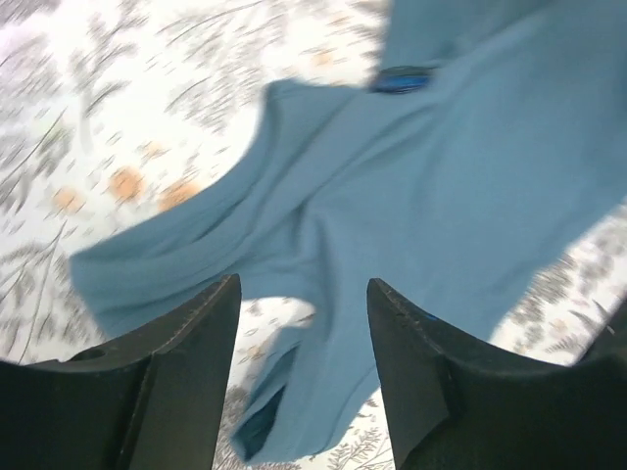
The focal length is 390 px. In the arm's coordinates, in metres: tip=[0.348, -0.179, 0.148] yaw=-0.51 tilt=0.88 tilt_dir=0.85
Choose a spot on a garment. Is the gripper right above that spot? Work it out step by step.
Garment: at (445, 190)
Going straight down, the gripper lands at: (260, 259)
Error right in the image ≈ 0.145 m
Error up in the image ≈ 0.052 m
Image right, in the arm's axes = (cos(yaw), sin(yaw)) = (cos(-0.51), sin(-0.51)) = (0.873, -0.488)
Image up, in the arm's axes = (-sin(yaw), cos(yaw)) = (0.488, 0.873)
Move = error right × image right + error up × image up = 0.145 × (0.873, -0.488) + 0.052 × (0.488, 0.873) = (0.152, -0.025) m
New position = tip + move = (0.348, -0.179) + (0.152, -0.025) = (0.500, -0.204) m
Distance to move = √(0.152² + (-0.025)²) = 0.154 m
Lined up (within 0.02 m)? 0.154 ≥ 0.02, so no
